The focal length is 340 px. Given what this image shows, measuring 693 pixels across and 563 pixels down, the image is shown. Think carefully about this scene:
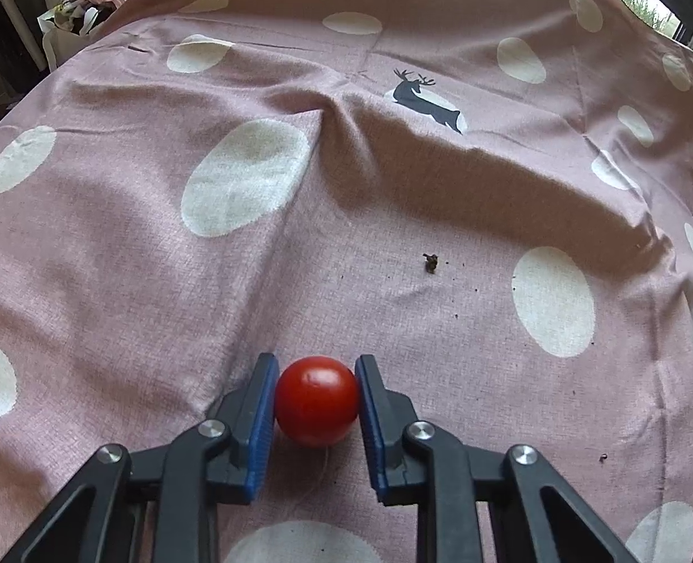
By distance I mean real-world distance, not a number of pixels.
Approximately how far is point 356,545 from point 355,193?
158 millimetres

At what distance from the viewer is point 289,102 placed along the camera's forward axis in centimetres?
18.2

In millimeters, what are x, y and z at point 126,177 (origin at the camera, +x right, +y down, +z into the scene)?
(-121, -58, 156)

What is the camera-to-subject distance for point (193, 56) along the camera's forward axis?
225mm

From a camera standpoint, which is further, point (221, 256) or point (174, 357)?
point (221, 256)

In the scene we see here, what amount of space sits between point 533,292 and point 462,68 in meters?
0.246

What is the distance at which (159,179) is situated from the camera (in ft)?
0.521

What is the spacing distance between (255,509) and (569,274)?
0.208 metres

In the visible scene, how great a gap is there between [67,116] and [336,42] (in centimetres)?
25.4

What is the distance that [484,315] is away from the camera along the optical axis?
15.8cm

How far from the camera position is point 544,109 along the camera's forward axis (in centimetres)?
27.6

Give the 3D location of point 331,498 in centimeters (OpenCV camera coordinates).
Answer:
(-0.4, 7.9, 10.7)

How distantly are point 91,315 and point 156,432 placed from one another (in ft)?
0.239

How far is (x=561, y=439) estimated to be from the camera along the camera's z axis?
131mm

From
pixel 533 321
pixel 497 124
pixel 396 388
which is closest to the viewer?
pixel 396 388

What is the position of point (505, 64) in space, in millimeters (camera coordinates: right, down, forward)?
(179, -235, 291)

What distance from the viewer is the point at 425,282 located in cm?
16.1

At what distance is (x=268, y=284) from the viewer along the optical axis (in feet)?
0.407

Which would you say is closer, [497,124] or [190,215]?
[190,215]

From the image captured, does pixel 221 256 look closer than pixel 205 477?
No

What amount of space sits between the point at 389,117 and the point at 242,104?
8.5 centimetres

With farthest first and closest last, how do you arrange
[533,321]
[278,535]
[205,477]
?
1. [533,321]
2. [278,535]
3. [205,477]

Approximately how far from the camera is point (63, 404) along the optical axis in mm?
99
